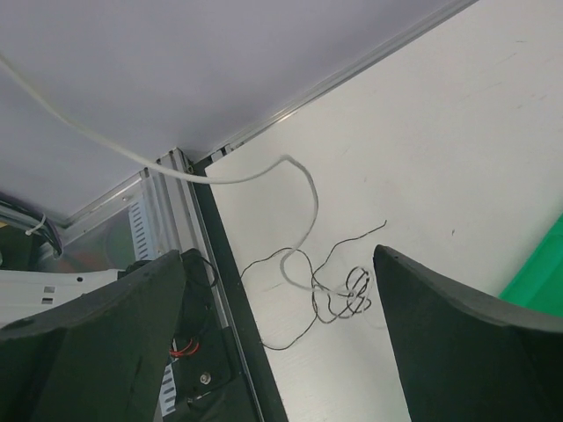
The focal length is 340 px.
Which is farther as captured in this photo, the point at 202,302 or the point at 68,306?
the point at 202,302

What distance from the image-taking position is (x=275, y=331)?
0.44 metres

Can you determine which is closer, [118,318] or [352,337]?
[118,318]

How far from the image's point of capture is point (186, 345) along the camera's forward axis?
46.1cm

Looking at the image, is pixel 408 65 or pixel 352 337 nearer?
pixel 352 337

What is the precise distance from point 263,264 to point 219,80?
304 millimetres

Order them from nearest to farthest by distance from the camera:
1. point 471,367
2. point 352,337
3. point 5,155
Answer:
point 471,367
point 352,337
point 5,155

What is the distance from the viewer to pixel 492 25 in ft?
1.60

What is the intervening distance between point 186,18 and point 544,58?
47.2 cm

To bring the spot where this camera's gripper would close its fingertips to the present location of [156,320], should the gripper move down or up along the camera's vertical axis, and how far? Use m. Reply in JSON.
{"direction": "down", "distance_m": 0.017}

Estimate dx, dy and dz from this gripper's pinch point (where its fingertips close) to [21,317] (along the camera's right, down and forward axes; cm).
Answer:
(-22.3, 7.0, 14.3)

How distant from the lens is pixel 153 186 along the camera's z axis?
621 millimetres

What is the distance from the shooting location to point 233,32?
1.622 ft

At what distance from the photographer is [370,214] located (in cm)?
44.9

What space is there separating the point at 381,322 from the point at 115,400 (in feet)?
1.16

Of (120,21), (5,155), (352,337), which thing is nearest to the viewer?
(352,337)

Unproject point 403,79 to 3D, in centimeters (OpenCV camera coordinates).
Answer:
(18.1, -20.5, 51.1)

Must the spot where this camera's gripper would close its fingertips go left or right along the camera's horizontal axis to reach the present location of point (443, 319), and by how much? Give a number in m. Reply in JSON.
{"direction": "right", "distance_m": 0.043}

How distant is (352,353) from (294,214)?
0.20m

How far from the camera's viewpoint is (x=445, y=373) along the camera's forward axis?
0.285ft

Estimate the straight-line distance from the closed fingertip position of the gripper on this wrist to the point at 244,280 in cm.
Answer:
34.5

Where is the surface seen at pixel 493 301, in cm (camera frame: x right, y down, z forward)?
(5.5, 2.2, 8.8)

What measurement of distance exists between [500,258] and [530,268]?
0.04 meters

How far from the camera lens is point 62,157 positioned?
560 mm

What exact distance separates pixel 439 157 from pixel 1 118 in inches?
23.56

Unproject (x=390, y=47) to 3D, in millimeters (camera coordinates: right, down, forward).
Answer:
(179, -282, 568)

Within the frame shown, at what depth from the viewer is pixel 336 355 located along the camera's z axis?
1.312ft
